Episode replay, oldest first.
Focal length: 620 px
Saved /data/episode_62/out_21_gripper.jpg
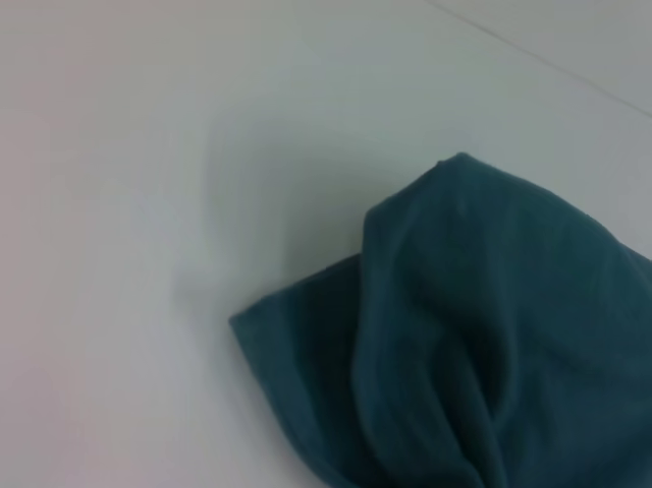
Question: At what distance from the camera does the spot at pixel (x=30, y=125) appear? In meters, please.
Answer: It's roughly 0.192 m from the lens.

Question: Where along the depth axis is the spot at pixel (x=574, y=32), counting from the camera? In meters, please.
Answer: Depth: 0.427 m.

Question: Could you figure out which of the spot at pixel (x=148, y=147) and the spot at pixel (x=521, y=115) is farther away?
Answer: I think the spot at pixel (x=521, y=115).

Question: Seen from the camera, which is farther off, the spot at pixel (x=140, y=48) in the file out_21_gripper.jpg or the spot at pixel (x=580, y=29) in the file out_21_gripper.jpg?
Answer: I think the spot at pixel (x=580, y=29) in the file out_21_gripper.jpg.

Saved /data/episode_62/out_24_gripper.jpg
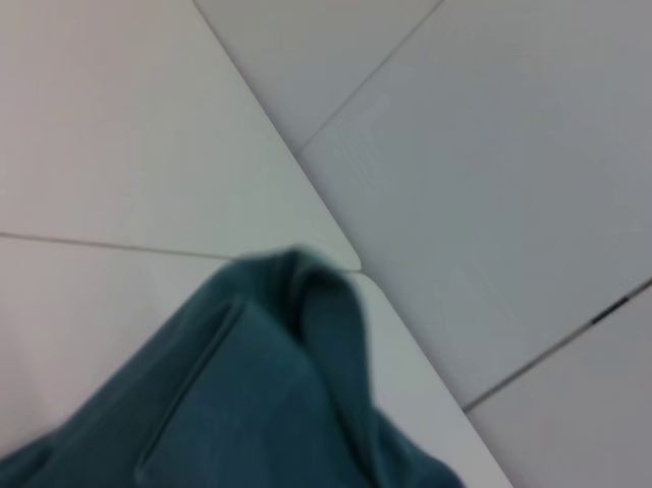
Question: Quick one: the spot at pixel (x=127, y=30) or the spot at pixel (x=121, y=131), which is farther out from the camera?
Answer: The spot at pixel (x=127, y=30), by depth.

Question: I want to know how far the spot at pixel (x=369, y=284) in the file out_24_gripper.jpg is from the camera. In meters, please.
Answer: It's 0.719 m away.

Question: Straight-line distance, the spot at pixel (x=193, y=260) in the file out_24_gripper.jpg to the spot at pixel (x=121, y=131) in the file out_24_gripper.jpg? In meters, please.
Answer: 0.145 m

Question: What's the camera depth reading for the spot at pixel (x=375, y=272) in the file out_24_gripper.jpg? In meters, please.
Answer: Around 0.759 m.

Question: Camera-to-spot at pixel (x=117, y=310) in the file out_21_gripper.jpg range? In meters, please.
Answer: 0.179 m from the camera.

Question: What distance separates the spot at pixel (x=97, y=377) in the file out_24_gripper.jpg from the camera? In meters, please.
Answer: The spot at pixel (x=97, y=377) in the file out_24_gripper.jpg sits about 0.348 m away.

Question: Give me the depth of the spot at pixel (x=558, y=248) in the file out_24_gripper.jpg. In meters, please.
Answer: Maybe 0.646 m.

